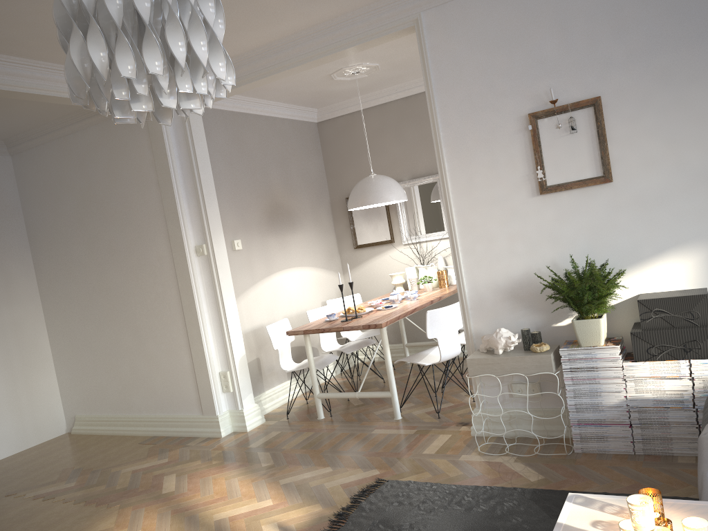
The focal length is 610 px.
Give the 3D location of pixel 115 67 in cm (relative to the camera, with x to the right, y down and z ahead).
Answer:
(-48, -42, 124)

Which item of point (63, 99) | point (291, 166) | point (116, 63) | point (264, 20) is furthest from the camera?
point (291, 166)

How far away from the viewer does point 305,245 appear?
6215 mm

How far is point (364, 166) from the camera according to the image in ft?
21.2

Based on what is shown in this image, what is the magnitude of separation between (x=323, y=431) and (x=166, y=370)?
4.92 feet

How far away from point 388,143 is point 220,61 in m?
5.11

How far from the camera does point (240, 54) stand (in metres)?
4.32

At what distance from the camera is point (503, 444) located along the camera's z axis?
12.0 feet

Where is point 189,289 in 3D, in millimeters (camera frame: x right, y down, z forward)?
(-1293, 112, 4829)

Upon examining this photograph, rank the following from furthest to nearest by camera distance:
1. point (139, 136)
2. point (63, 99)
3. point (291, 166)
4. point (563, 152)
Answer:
point (291, 166) → point (139, 136) → point (63, 99) → point (563, 152)

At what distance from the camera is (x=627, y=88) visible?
326 cm

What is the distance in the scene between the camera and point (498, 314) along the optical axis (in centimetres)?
378

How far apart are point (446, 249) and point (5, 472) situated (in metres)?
4.34

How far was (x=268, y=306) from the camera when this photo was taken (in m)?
5.59

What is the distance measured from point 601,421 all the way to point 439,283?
2780 millimetres

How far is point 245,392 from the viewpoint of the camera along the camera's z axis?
4972 millimetres

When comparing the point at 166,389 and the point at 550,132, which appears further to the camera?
the point at 166,389

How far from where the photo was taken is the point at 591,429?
3341 mm

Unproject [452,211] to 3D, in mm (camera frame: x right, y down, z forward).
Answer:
(614, -398, 3818)

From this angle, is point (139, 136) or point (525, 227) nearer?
point (525, 227)

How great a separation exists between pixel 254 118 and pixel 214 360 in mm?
2309

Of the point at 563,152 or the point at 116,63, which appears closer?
the point at 116,63

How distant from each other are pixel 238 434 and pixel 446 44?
3.24 m
